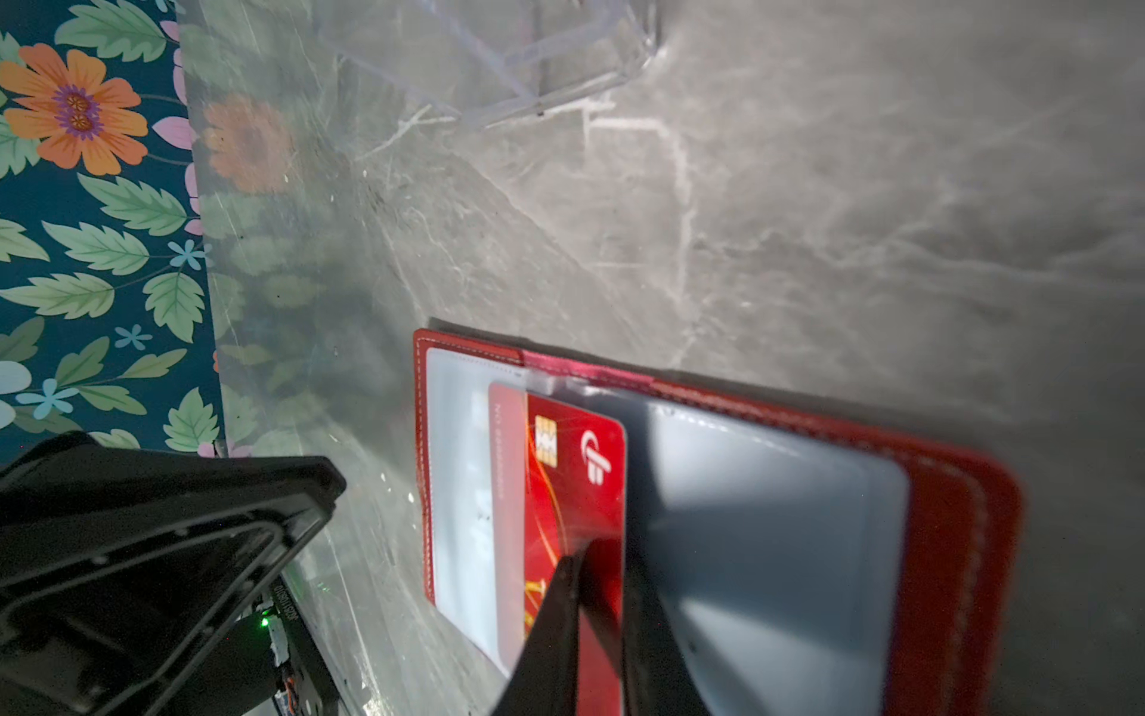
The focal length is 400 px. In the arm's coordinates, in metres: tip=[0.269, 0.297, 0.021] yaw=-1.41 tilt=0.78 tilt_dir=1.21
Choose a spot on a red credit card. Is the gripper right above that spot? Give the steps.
Red credit card: at (557, 489)
Going straight down, the gripper lands at: (602, 569)
Gap right in the image ≈ -0.016 m
Gap up in the image ≈ 0.014 m
Image right, in the arm's axes = (cos(yaw), sin(yaw)) = (cos(-1.41), sin(-1.41)) = (0.160, -0.987)
Image up, in the arm's axes = (-sin(yaw), cos(yaw)) = (0.987, 0.160)
Move = gap right × image right + gap up × image up = -0.016 × (0.160, -0.987) + 0.014 × (0.987, 0.160) = (0.011, 0.018) m
Goal = tip + move = (0.269, 0.297) + (0.011, 0.018) = (0.280, 0.315) m
Distance to move = √(0.011² + 0.018²) = 0.021 m
Lined up (within 0.02 m)? 0.021 ≥ 0.02, so no
